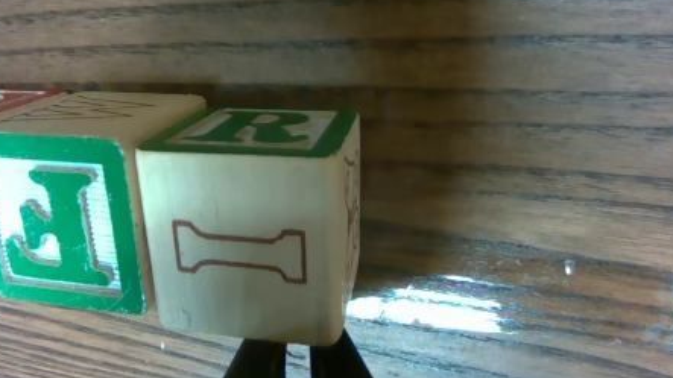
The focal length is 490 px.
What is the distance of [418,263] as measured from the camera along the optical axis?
0.101 metres

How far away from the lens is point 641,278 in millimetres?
95

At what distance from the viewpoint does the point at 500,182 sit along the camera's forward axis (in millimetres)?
92

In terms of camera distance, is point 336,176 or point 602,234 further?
point 602,234

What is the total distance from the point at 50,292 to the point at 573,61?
0.311 feet

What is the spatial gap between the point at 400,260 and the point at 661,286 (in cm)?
4.8

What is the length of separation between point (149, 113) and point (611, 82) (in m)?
0.077

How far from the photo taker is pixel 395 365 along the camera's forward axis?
0.112m

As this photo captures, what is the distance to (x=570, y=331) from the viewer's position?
0.102m

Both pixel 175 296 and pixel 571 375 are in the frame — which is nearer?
pixel 175 296

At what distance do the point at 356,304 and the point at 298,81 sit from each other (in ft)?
0.161

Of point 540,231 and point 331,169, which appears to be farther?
point 540,231

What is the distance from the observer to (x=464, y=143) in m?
0.091

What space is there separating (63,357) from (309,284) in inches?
3.67

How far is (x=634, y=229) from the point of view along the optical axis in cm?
9.2

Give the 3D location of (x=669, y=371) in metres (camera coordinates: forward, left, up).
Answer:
(0.101, -0.065, -0.035)

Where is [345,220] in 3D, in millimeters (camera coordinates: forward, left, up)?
(77, -1, -5)

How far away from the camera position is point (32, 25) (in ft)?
0.313

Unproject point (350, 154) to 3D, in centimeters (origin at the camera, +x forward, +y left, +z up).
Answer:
(7.9, -0.2, 0.6)

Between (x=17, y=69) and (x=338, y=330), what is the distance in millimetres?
86

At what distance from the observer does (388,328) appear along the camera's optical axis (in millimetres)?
109
